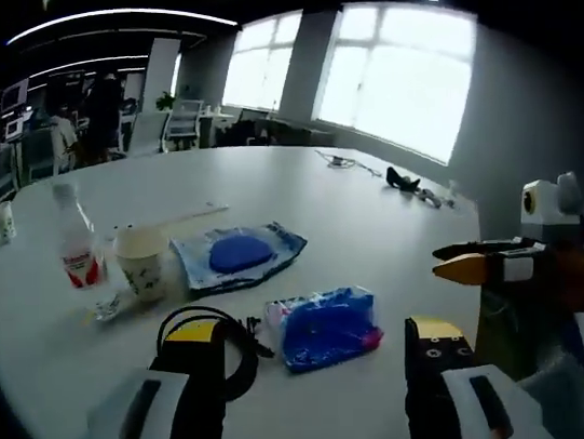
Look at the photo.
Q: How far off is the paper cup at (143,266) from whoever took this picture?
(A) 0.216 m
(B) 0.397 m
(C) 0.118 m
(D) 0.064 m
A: A
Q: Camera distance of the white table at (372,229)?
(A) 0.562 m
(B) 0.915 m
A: A
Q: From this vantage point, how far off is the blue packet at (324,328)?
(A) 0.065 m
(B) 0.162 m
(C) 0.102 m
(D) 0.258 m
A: D
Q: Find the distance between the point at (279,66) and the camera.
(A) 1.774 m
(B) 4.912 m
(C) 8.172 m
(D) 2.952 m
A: D
